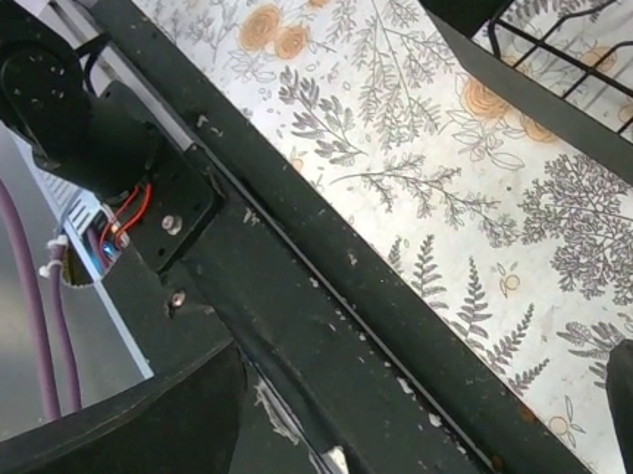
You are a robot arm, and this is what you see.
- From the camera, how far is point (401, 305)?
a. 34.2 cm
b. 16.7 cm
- a
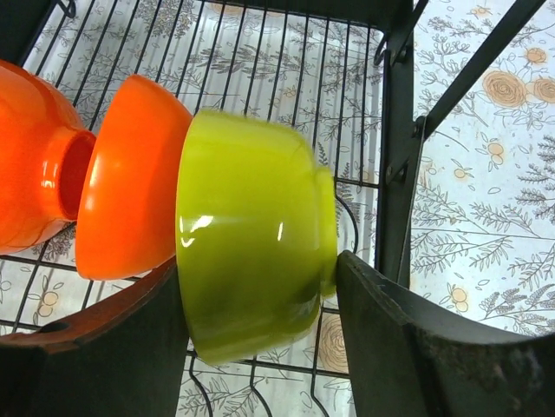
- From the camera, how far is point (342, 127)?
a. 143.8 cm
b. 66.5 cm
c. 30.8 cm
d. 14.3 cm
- c
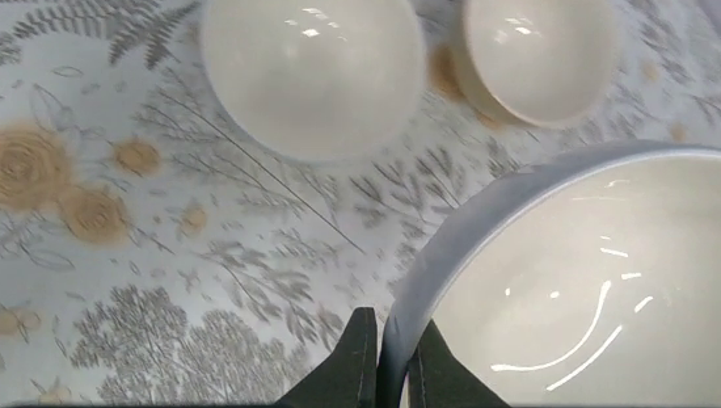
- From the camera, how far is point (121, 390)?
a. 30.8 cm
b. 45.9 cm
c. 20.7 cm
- a
